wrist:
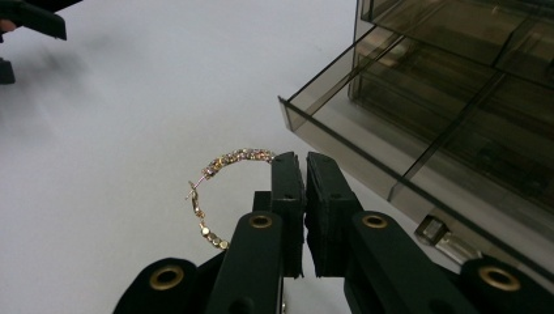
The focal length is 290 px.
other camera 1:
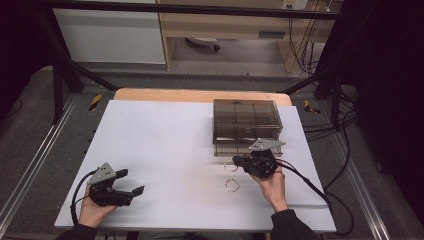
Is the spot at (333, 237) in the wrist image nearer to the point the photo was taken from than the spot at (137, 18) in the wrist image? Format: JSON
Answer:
{"estimate": true}
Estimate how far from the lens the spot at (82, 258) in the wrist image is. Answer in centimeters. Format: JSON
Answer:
{"estimate_cm": 19}
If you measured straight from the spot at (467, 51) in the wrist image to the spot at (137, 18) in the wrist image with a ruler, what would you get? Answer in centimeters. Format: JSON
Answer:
{"estimate_cm": 40}
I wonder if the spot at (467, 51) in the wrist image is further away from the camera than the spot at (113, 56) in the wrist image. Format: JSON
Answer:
{"estimate": false}
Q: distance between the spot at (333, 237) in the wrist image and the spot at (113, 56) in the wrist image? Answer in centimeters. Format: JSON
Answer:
{"estimate_cm": 36}
